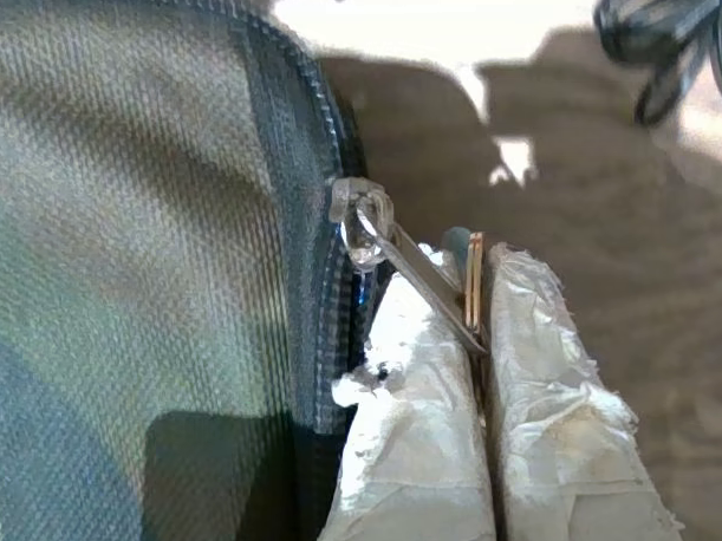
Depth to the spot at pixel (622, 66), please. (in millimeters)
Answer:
256 mm
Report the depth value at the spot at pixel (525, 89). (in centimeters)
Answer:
26.1 cm
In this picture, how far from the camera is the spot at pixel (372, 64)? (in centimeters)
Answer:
26.6 cm
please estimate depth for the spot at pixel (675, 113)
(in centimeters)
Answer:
25.7 cm
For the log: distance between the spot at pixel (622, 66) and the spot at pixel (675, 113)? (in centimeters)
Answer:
2.5 cm
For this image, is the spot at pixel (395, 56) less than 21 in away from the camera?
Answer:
yes
